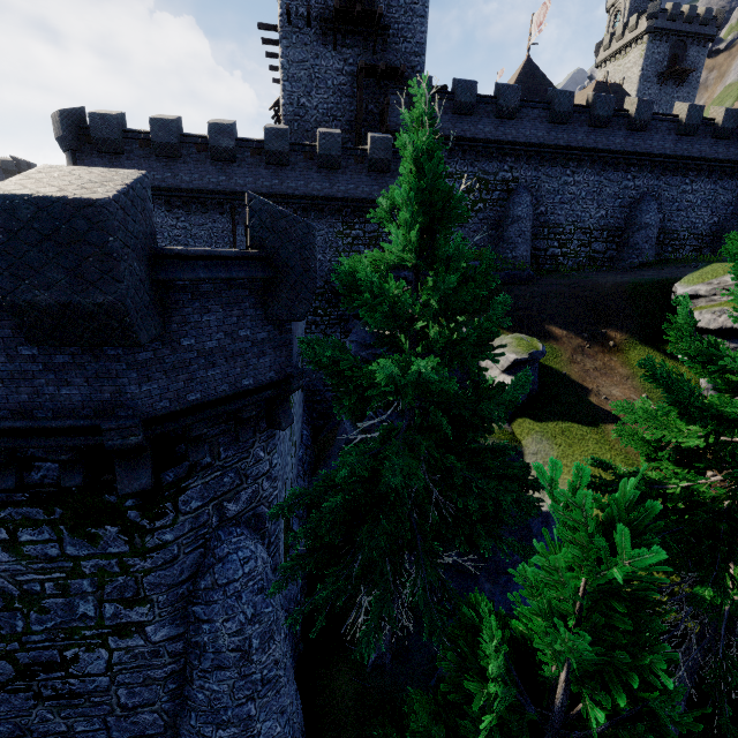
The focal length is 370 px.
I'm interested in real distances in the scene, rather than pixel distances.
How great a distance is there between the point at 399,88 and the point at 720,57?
10282 centimetres

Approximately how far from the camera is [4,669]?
725 centimetres

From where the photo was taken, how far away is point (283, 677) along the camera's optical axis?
8688mm

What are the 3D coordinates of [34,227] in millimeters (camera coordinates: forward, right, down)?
(4188, -3801, -1603)

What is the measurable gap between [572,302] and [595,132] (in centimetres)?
1500

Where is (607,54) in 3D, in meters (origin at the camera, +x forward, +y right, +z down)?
(57.91, 37.37, -49.31)

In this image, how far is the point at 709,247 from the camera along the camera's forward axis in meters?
30.4

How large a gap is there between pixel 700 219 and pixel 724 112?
284 inches

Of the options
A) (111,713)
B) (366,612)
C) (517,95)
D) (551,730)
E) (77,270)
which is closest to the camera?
(551,730)

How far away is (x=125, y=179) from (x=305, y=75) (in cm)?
2643

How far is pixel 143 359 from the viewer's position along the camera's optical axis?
5594 mm

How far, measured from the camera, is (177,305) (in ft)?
19.1

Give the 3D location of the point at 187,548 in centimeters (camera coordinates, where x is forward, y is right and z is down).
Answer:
(745, -367, 362)

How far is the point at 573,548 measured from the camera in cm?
246

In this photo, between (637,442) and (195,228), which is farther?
(195,228)

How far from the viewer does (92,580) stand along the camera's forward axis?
692cm

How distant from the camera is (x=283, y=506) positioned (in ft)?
23.5

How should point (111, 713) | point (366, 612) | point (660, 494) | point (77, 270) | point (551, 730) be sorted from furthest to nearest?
point (366, 612) → point (111, 713) → point (660, 494) → point (77, 270) → point (551, 730)

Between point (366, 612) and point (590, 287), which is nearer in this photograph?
point (366, 612)

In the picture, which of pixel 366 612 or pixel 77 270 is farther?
pixel 366 612

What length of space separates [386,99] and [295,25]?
7.79 metres

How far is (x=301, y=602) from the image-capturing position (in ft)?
43.3

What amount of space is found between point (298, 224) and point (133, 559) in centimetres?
696
